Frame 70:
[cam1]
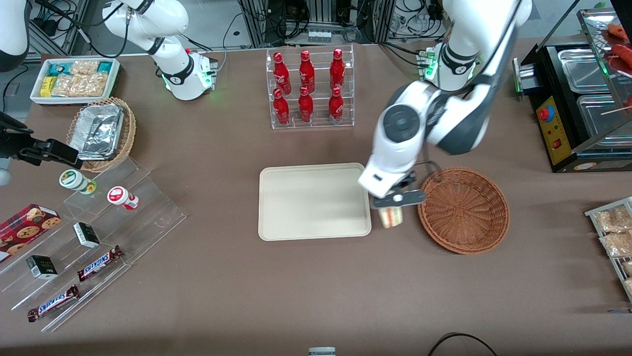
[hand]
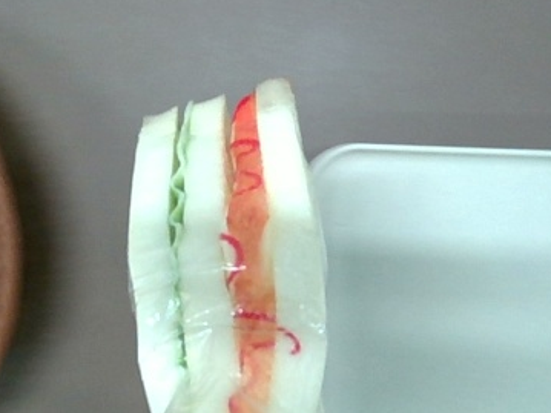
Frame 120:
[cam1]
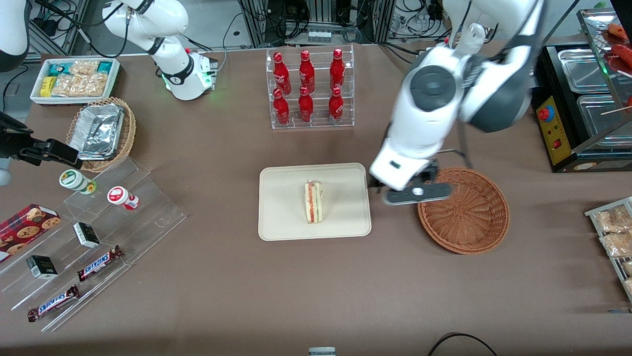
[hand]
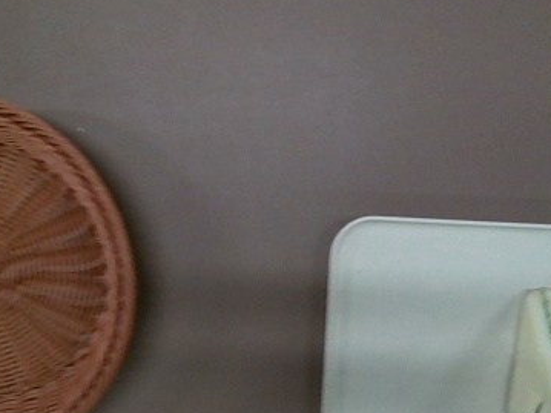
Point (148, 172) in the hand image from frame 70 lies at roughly 0.153 metres from the camera.
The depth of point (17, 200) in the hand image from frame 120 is 0.491 metres.
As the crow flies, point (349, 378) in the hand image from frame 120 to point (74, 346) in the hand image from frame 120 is 0.233 metres.
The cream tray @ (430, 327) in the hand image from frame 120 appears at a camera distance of 0.492 metres.
